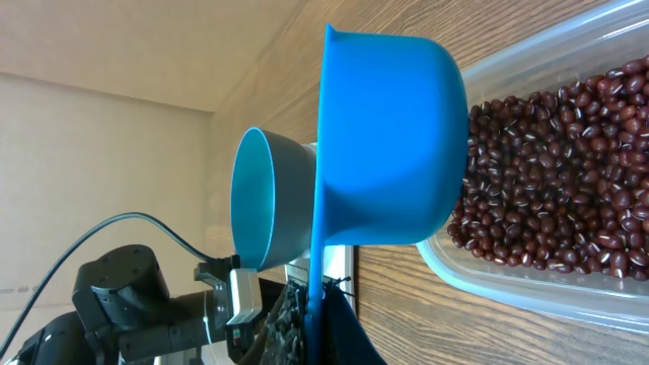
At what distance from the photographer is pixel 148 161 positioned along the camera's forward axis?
943 mm

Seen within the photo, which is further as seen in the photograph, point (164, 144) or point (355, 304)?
point (164, 144)

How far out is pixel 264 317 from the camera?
13.59 inches

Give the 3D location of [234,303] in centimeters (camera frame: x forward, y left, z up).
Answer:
(29.2, 7.7, -10.9)

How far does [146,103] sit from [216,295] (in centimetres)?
79.6

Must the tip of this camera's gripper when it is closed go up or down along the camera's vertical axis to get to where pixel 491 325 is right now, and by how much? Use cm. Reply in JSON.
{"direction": "down", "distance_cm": 6.6}

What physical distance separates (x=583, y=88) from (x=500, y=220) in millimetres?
76

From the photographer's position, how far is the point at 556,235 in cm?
16.4

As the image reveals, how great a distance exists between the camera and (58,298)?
2.699ft

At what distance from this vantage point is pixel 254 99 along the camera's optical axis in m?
0.730

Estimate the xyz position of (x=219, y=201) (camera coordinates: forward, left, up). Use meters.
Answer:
(0.937, 0.290, -0.058)

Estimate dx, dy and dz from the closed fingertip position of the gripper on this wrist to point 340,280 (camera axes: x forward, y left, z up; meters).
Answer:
(0.259, -0.020, -0.072)

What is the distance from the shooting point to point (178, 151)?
3.284ft

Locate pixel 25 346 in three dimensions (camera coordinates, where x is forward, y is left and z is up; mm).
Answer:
(324, 293, -164)

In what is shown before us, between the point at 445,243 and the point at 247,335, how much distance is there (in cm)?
22.9

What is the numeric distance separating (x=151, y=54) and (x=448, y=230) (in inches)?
27.54

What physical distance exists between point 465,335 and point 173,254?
980 millimetres

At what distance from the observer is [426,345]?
273mm

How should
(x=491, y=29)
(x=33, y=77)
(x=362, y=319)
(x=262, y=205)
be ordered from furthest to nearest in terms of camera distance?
(x=33, y=77)
(x=262, y=205)
(x=362, y=319)
(x=491, y=29)

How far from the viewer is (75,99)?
810 mm

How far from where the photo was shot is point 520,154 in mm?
177

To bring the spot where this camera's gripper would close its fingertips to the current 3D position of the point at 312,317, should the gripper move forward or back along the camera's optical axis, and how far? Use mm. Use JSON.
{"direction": "back", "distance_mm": 24}

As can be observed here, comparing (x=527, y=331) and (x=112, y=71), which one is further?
(x=112, y=71)

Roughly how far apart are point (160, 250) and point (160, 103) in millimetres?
439

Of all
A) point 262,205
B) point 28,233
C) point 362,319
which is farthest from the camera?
point 28,233

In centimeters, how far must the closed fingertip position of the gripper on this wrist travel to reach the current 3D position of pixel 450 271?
10.5

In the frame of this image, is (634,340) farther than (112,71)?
No
